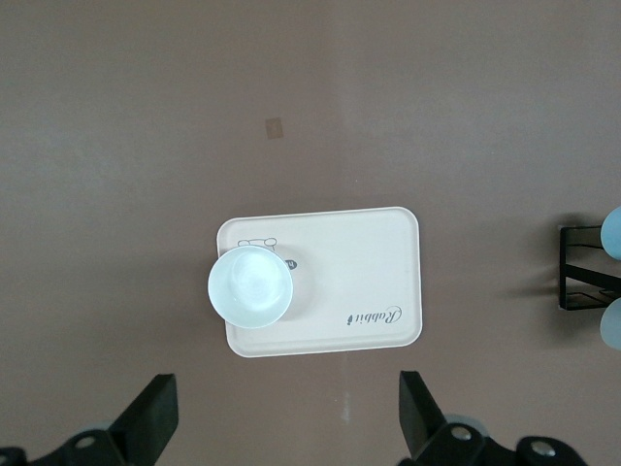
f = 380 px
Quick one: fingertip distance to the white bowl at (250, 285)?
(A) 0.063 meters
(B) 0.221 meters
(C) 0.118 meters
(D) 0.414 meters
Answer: D
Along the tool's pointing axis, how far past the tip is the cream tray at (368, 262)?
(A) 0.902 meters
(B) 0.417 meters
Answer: B
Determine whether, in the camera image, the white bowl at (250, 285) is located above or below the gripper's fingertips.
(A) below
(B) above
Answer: B
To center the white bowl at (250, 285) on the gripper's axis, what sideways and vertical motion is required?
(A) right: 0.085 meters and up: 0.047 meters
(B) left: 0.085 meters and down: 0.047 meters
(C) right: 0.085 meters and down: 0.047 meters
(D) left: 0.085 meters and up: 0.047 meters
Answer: B
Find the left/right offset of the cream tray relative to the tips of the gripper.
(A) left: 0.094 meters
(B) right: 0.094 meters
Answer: B
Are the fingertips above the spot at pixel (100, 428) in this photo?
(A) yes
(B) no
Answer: A
